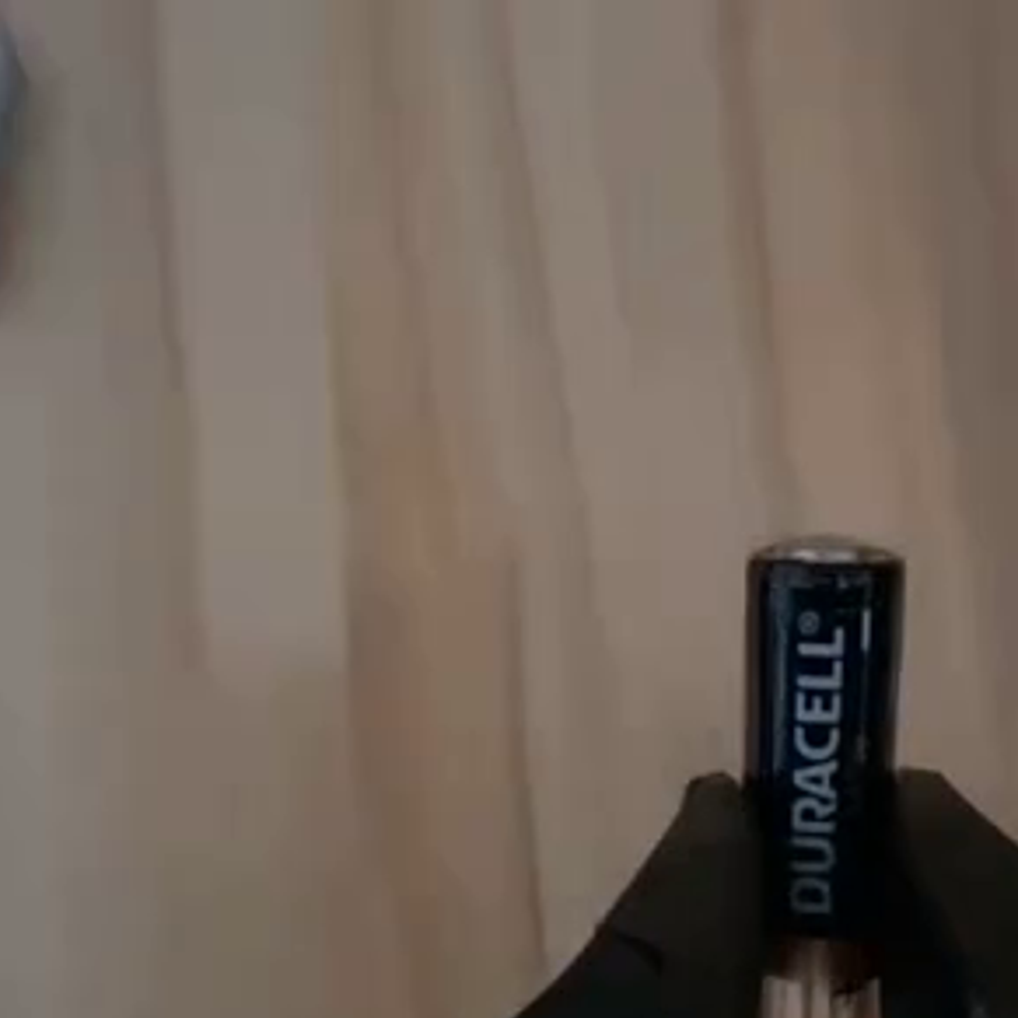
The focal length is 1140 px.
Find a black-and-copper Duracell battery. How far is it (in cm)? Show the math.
Pixel: (820, 578)
Edges: (750, 807), (882, 814)
Apparent span = sqrt((882 - 750)^2 + (814 - 807)^2) = 132 px
Real span: about 1.1 cm
Depth = focal length * real span / apparent span = 1140 * 1.1 / 132 = 9.5 cm
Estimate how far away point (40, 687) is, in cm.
17.0
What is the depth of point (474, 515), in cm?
17.0
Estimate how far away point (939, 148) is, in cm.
17.3
